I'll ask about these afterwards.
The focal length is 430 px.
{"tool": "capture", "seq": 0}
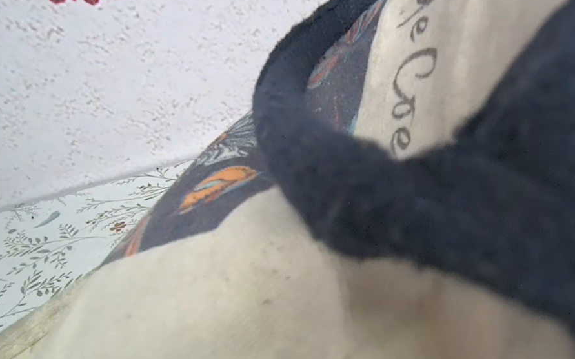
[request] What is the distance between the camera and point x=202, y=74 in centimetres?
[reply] 53.3
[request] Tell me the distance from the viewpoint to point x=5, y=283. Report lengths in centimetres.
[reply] 44.7
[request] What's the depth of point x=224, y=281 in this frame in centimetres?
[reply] 11.5
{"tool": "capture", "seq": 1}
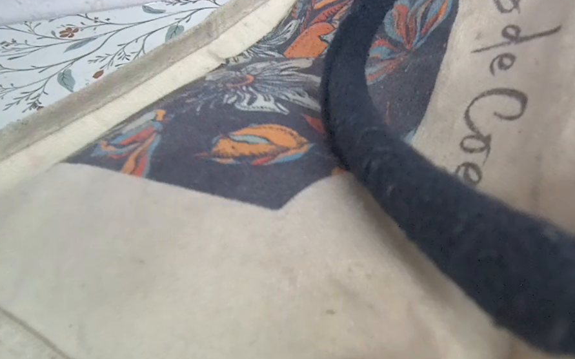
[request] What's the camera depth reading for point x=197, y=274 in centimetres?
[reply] 9.2
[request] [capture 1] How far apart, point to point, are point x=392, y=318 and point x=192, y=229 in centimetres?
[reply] 4.8
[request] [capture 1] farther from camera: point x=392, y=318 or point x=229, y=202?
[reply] point x=229, y=202
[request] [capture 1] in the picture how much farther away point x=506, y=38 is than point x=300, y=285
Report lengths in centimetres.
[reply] 2.1
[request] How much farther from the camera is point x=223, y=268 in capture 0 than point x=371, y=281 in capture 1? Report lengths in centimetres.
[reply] 3.6
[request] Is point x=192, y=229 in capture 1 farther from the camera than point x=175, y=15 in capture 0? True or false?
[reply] False
